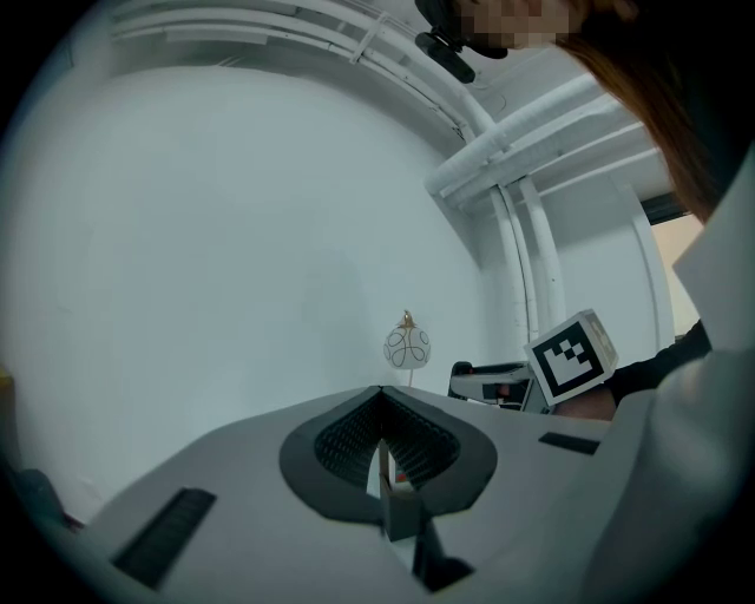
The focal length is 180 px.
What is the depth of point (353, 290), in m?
0.64
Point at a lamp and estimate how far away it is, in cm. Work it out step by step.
Position in the image: (407, 346)
Edges: (393, 330), (424, 366)
Apparent span = √((424 − 393)² + (366 − 330)²) = 48 px
True span ≈ 12.4 cm
Depth = focal length × true span ÷ apparent span = 180 × 12.4 ÷ 48 = 46.5 cm
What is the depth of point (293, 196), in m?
0.56
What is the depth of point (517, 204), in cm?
83.0
